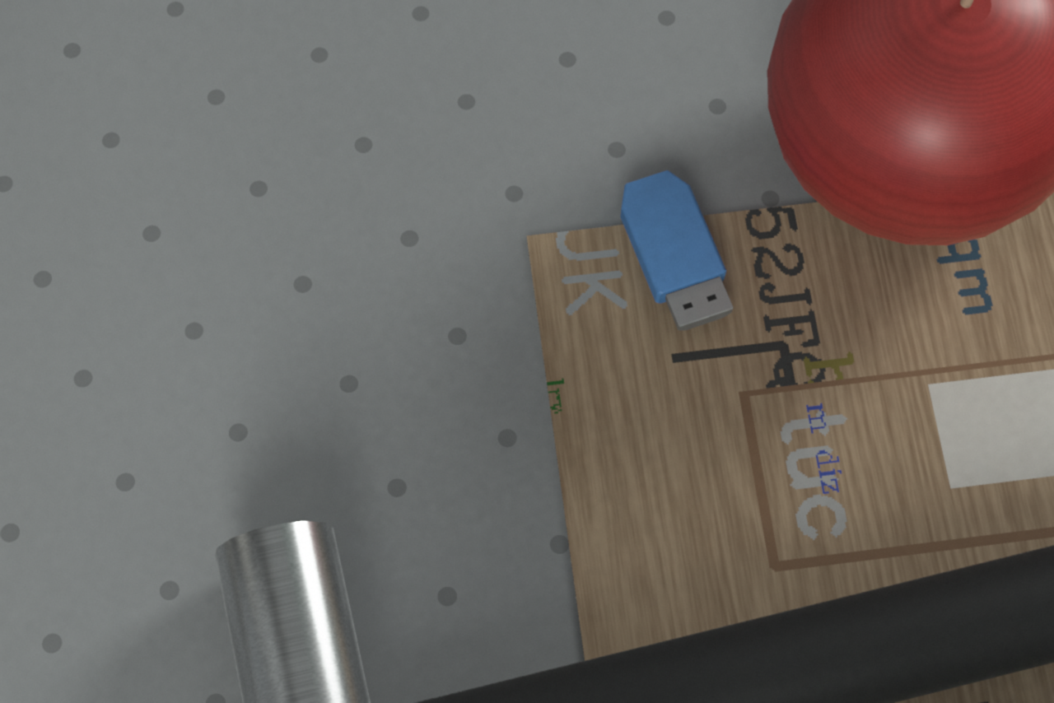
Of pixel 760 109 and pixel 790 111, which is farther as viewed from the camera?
pixel 760 109

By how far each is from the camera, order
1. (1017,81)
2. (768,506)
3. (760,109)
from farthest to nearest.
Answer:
1. (760,109)
2. (768,506)
3. (1017,81)

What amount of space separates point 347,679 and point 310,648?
0.010m

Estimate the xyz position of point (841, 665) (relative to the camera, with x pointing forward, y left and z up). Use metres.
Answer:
(0.371, -0.067, -0.067)

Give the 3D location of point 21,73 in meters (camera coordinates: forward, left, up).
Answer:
(0.450, 0.130, 0.071)

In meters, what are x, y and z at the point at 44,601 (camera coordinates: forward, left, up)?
(0.402, 0.111, -0.057)

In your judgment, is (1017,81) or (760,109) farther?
(760,109)

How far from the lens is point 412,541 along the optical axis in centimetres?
40.7

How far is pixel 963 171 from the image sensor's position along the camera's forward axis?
1.243 feet

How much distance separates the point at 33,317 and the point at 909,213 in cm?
21.0

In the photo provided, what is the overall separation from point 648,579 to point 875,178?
0.104 metres

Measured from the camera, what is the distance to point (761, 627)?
37.8 cm

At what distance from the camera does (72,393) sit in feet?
1.377

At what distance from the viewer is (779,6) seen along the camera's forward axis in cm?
45.6

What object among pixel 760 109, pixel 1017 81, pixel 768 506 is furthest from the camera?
pixel 760 109

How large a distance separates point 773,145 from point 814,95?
55mm

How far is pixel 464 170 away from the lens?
440mm

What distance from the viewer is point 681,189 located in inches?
16.90

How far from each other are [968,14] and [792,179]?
0.076 meters

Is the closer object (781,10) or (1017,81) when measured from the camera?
(1017,81)

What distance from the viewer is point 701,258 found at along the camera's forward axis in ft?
1.387

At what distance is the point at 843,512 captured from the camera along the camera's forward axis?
1.339 ft

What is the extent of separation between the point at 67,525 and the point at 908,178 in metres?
0.208
